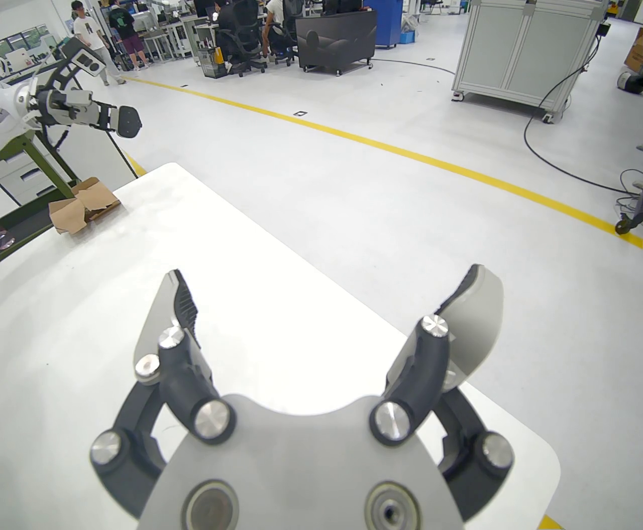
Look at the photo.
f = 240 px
* **estimated depth of point (270, 81):** 3.26 m
* **point (448, 127) depth value:** 2.06 m
* **sensor-to-point (171, 37) distance:** 3.07 m
* **point (510, 293) depth (from camera):** 1.01 m
* **viewer distance to point (179, 17):** 2.71 m
* **point (348, 116) camera range:** 2.35 m
